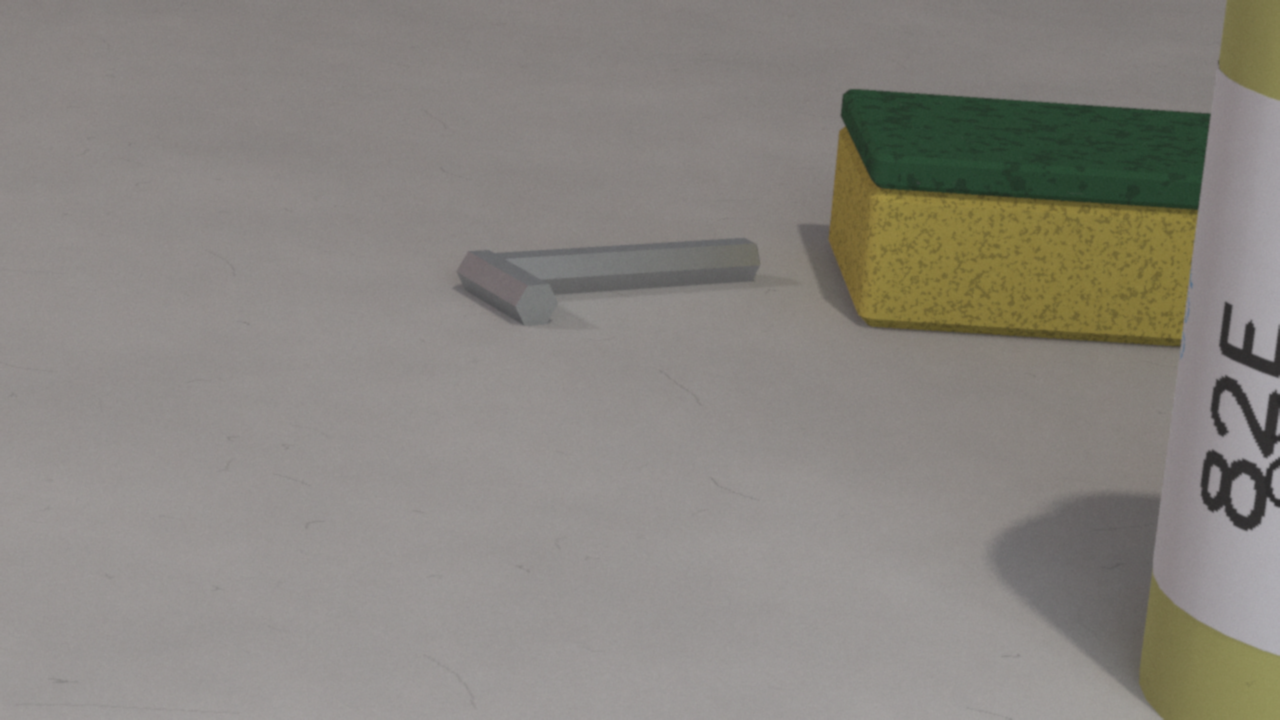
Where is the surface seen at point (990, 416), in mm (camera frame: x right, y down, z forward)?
(56, 9, 527)

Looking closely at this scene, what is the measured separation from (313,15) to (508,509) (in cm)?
36.7

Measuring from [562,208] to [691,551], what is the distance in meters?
0.195

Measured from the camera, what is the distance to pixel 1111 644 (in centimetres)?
43.1

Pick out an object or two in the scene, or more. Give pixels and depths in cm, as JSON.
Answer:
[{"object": "hex key", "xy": [598, 271], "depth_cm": 57.8}]

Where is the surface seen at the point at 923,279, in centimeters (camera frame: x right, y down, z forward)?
(4.9, -1.4, 56.9)

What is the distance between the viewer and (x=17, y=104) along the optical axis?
0.688m

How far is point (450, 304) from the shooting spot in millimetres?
565

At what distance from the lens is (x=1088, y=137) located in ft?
1.937

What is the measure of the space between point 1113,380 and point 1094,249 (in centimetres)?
2.8

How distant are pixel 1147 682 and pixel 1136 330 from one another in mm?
168

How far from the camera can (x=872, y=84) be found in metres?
0.782

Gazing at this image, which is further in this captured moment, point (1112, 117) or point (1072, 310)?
point (1112, 117)

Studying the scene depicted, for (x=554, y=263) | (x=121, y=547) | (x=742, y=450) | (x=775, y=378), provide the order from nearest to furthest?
(x=121, y=547), (x=742, y=450), (x=775, y=378), (x=554, y=263)

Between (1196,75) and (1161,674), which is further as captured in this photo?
(1196,75)

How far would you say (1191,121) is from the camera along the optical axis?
0.612 metres

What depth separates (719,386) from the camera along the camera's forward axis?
53.1 centimetres

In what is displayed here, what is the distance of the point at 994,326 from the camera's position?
57.2 centimetres
